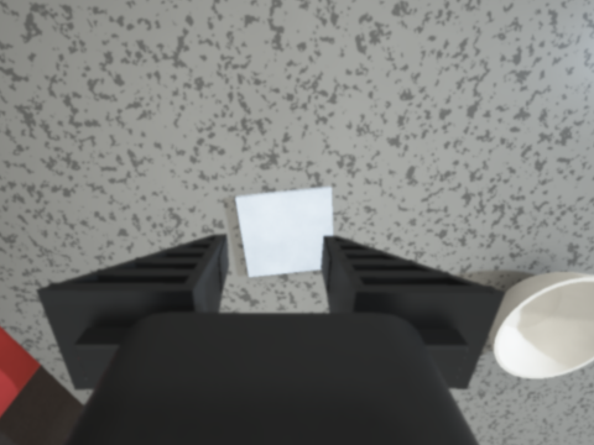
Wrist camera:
Shift the hand to face the bowl @ column 547, row 325: how much over and up or down?
Options: left: 23 cm, then up: 13 cm | left: 23 cm, then down: 13 cm | right: 23 cm, then down: 13 cm | right: 23 cm, then up: 13 cm
right: 23 cm, then down: 13 cm

Check whether the tile @ column 285, row 229 sits less than 6.6 cm away from the jaw tips.
Options: Yes | No
No

To point the jaws dead-on at pixel column 232, row 152, how much should they move horizontally and vertically in the gripper's frame?
Options: right: 3 cm, then up: 2 cm | left: 3 cm, then up: 2 cm
left: 3 cm, then up: 2 cm

Which ways, and how much each, should the gripper shift so its fingertips land on pixel column 103, row 94?
Options: right: 10 cm, then up: 5 cm, then forward: 9 cm | right: 10 cm, then down: 5 cm, then forward: 9 cm | left: 10 cm, then up: 5 cm, then forward: 9 cm | left: 10 cm, then down: 5 cm, then forward: 9 cm
left: 10 cm, then up: 5 cm, then forward: 9 cm

What is the distance that the fingertips are from pixel column 400, row 223?
Options: 14 cm | 28 cm | 3 cm | 7 cm
14 cm

